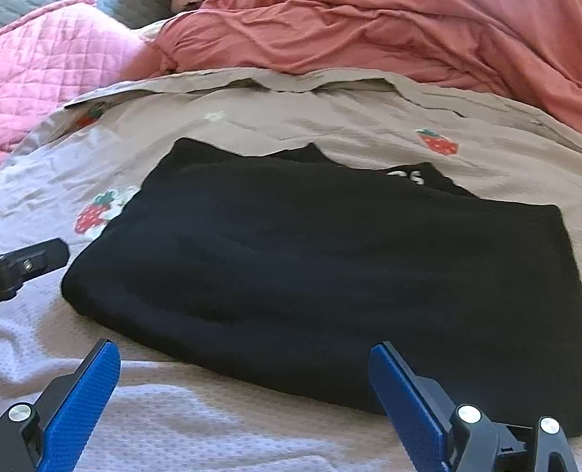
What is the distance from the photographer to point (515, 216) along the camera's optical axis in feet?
0.86

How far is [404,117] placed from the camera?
0.42m

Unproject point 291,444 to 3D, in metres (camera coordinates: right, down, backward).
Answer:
(0.004, 0.108, -0.147)

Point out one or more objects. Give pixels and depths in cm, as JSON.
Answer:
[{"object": "folded black garment", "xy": [328, 289], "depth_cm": 20.1}]

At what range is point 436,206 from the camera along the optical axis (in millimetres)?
277

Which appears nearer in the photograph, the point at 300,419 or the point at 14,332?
the point at 300,419

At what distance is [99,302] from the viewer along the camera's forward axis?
19.6cm

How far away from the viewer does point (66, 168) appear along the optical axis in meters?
0.38

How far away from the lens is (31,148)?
42.4 cm

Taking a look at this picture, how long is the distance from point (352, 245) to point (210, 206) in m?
0.12

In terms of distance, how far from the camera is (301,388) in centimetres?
16.2

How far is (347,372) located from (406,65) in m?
0.54

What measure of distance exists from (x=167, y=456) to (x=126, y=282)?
0.402 feet

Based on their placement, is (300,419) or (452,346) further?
(452,346)

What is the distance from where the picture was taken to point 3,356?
16.6 cm

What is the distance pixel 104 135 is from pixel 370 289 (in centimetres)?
45.5

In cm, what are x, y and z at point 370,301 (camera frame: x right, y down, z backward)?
(4.9, 3.9, -19.4)

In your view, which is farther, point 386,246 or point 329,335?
point 386,246
